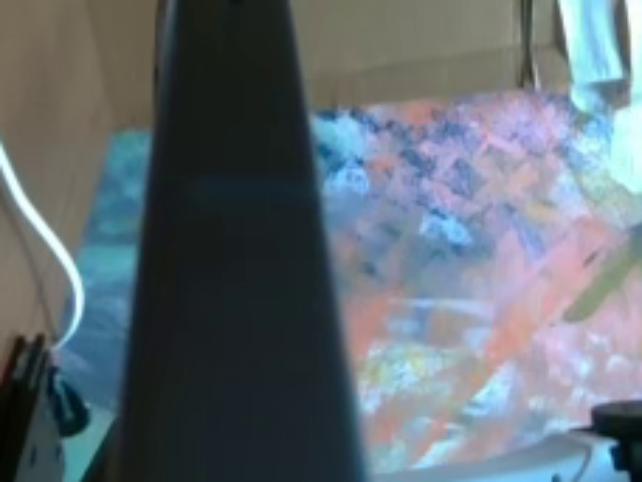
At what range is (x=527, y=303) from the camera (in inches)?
46.78

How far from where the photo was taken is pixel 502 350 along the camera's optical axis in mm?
1233

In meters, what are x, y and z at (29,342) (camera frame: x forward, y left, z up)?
(0.635, 0.204, -0.071)

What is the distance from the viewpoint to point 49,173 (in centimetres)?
71.8

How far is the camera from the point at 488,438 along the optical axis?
4.344 feet

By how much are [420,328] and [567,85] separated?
36.6 cm

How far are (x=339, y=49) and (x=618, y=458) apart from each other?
55.4cm

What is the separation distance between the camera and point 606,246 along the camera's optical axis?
1.15 metres

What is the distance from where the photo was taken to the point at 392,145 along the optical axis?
1.04 metres

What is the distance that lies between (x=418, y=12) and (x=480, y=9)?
6.4 centimetres

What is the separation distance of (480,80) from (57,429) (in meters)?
0.60

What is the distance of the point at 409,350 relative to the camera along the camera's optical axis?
1.22 metres

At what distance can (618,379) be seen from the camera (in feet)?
4.19

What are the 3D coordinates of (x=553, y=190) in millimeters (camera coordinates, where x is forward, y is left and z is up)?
(1094, -266, 61)

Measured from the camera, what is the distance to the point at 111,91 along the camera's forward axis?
0.96 m

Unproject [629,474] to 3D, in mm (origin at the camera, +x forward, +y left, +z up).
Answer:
(525, -163, -123)
